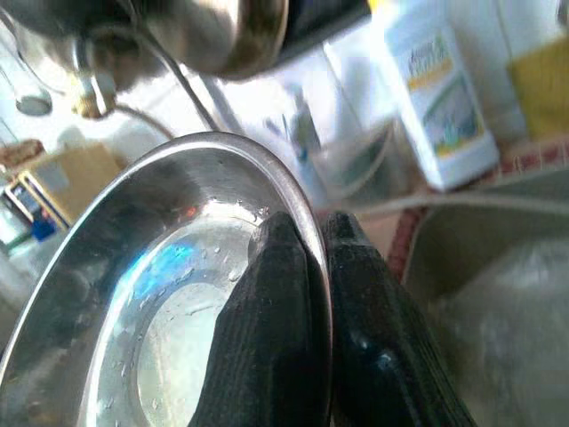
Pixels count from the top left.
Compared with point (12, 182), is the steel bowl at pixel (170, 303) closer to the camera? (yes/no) yes
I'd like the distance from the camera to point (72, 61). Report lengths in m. around 0.444 metres
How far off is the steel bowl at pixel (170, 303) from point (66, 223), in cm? around 58.8 centimetres
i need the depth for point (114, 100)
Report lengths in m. around 0.433 metres
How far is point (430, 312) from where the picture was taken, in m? around 0.359 metres
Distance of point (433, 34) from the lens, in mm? around 338 millimetres
